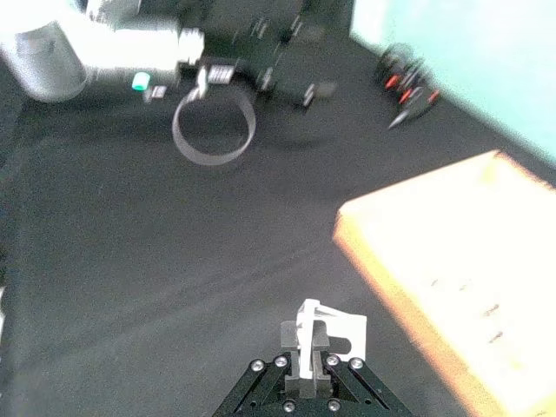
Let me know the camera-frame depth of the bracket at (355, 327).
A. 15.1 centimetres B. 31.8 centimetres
A. 15.1 centimetres
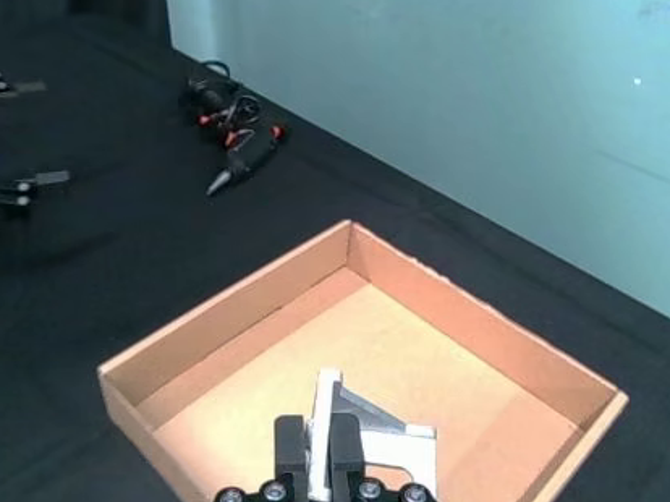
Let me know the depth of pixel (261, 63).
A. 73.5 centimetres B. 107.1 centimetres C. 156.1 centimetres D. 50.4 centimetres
B. 107.1 centimetres
